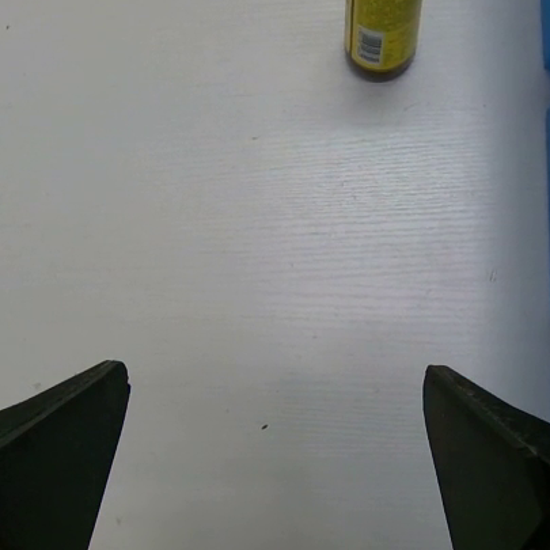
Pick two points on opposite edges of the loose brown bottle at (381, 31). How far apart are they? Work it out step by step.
Real span ≈ 4.0 cm
Edge pixels: (346, 30), (417, 33)
Span in pixels = sqrt((417 - 346)^2 + (33 - 30)^2) = 71 px
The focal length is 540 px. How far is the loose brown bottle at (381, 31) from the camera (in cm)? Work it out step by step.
Distance from the camera = focal length * real span / span in pixels = 540 * 4.0 / 71 = 30.4 cm
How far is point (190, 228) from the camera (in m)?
0.347
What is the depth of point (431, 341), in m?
0.325
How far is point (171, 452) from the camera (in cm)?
34.3
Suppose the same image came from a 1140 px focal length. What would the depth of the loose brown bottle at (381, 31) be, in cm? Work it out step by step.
Distance from the camera = focal length * real span / span in pixels = 1140 * 4.0 / 71 = 64.2 cm
